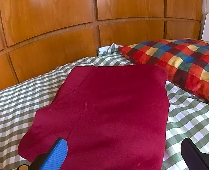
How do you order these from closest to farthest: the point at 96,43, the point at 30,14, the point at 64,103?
1. the point at 64,103
2. the point at 30,14
3. the point at 96,43

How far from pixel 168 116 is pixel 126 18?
1.668 feet

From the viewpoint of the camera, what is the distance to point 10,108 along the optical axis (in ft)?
1.109

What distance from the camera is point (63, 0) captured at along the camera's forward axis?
46.1 cm

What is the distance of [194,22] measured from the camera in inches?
29.28

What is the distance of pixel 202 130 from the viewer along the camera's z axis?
0.635ft

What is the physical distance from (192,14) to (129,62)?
67.4 cm

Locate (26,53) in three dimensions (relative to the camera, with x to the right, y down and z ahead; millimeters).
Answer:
(-318, -132, 501)

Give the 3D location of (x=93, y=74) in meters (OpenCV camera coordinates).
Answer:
(-0.023, -0.022, 0.294)

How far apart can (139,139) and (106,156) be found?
0.149ft

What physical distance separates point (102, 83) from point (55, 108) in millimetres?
94

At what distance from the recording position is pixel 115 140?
0.156 metres

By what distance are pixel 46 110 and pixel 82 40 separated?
0.433 metres

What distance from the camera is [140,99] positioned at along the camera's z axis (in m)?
0.206

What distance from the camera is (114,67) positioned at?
30.2 centimetres

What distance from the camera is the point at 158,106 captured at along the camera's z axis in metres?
0.197

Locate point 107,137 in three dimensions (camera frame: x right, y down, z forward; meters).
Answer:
(0.002, 0.063, 0.160)

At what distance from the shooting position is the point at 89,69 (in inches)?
12.31

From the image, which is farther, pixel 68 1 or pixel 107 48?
pixel 107 48

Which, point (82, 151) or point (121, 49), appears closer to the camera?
point (82, 151)

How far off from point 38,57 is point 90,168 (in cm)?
51.3

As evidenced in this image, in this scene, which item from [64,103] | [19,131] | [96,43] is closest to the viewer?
[64,103]

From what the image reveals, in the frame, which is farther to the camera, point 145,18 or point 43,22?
point 145,18
